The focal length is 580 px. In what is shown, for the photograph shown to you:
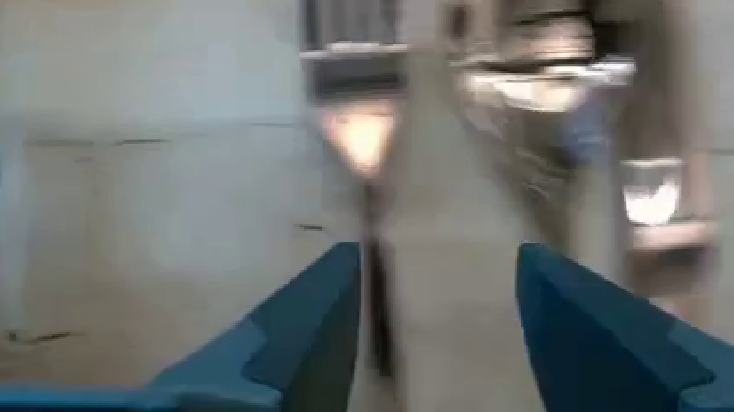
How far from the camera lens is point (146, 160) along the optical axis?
13.8cm

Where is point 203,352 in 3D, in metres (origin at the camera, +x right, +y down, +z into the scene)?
(-0.018, 0.016, 0.065)

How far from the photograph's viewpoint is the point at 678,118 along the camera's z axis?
0.14 metres

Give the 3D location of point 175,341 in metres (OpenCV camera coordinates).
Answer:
(-0.045, 0.032, 0.138)

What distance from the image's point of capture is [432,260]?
140mm

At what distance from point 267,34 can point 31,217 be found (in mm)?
70

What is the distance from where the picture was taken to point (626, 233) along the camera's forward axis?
13.7 cm

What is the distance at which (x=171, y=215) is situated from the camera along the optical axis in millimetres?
138

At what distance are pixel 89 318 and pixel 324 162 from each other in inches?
2.58

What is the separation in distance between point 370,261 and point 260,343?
7.3cm

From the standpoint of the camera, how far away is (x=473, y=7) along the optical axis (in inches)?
5.23

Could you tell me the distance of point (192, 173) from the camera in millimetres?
138

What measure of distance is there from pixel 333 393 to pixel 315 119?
0.07 m

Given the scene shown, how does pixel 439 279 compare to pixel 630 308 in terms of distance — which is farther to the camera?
pixel 439 279

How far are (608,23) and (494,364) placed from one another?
0.09 meters

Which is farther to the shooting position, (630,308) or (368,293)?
(368,293)

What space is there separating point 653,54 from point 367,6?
0.232 ft

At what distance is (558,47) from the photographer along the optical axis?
133mm

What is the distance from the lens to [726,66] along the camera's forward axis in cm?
14.2

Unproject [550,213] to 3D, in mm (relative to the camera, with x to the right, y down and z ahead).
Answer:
(44, 2, 137)
